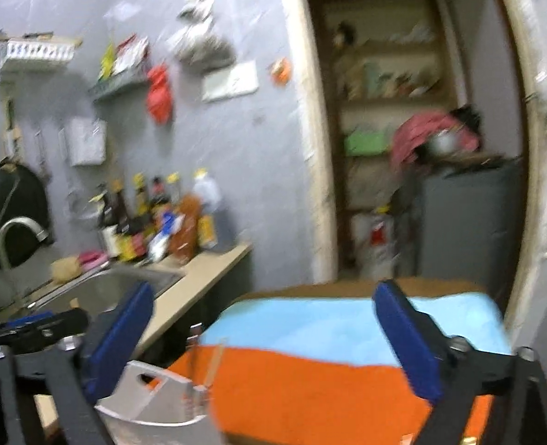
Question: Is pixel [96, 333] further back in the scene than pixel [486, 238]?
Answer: No.

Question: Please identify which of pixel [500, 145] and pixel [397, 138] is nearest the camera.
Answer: Pixel [500, 145].

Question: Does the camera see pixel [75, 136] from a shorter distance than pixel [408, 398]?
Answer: No.

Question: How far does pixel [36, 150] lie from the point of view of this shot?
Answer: 65 cm.

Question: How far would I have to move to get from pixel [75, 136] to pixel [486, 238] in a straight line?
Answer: 164 cm.

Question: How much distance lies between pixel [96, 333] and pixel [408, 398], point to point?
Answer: 38 cm.

